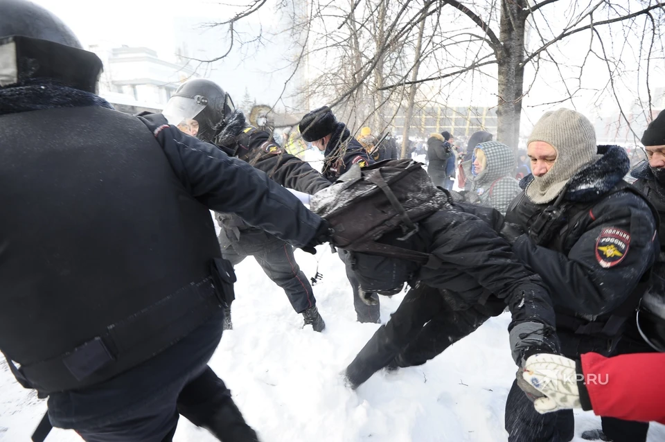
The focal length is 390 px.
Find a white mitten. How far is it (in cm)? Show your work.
Pixel: (553, 382)
Edge pixels: (537, 355), (568, 407)
Apparent span = √((568 - 537)² + (407 - 355)²) = 61 px
Physical span ≈ 16.1 cm
Depth = focal length · physical span / apparent span = 390 · 16.1 / 61 = 102.9 cm
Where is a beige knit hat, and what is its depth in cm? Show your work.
Pixel: (566, 149)
Edge pixels: (543, 203), (576, 111)
Apparent span = √((576 - 543)² + (203 - 111)²) = 98 px
Physical span ≈ 33.7 cm
Depth = focal length · physical span / apparent span = 390 · 33.7 / 98 = 134.1 cm
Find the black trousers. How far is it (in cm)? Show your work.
Pixel: (410, 331)
Edge pixels: (346, 370), (472, 309)
Apparent span = √((472 - 346)² + (370 - 309)²) = 140 px
Physical span ≈ 58.5 cm
Depth = focal length · physical span / apparent span = 390 · 58.5 / 140 = 163.0 cm
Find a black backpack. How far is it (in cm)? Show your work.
Pixel: (379, 206)
Edge pixels: (321, 216), (446, 194)
Apparent span = √((446 - 321)² + (216 - 194)²) = 127 px
Physical span ≈ 41.9 cm
Depth = focal length · physical span / apparent span = 390 · 41.9 / 127 = 128.7 cm
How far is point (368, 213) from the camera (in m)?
1.291
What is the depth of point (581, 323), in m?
1.353
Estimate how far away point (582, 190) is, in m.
1.287
